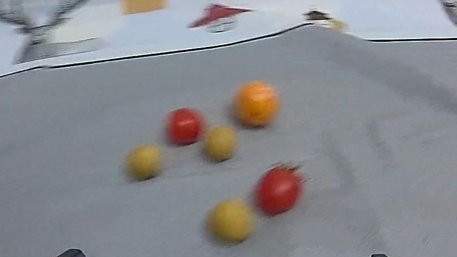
Out of the yellow-green fruit at (232, 216) and the orange at (257, 99), which is the smaller object in actual size?
Options: the yellow-green fruit | the orange
the yellow-green fruit
Does the orange at (257, 99) need to move down or up in the image so that it reaches the yellow-green fruit at (232, 216)?
Options: up | down
down
